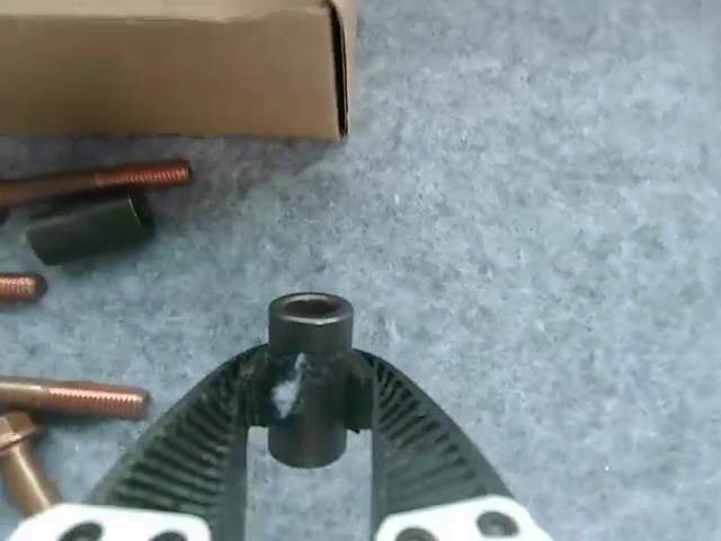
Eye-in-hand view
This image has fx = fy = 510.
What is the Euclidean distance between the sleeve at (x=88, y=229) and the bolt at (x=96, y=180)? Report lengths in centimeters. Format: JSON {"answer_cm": 1.9}
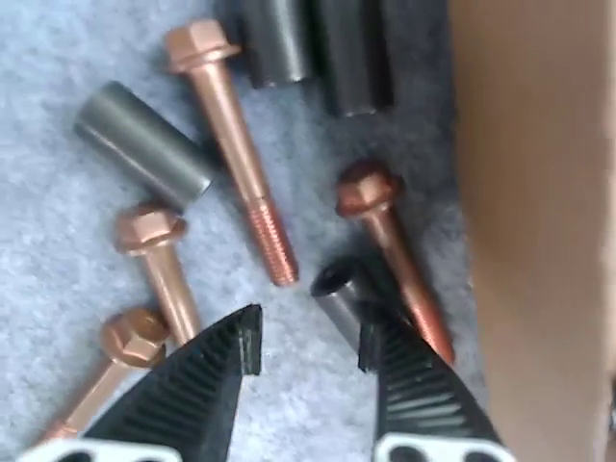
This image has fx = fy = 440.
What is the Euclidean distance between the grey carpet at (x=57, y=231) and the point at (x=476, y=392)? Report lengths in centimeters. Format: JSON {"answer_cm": 15.0}
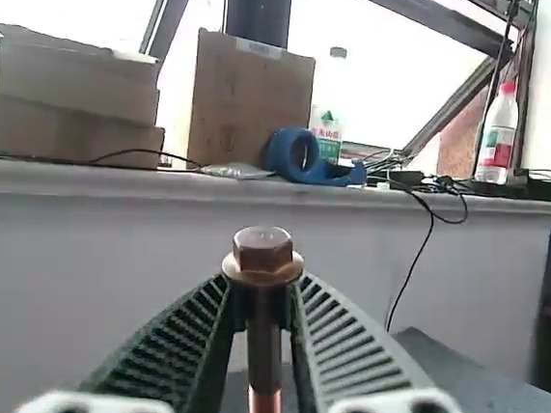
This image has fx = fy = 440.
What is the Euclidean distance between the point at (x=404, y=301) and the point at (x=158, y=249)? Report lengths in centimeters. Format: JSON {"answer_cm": 45.5}
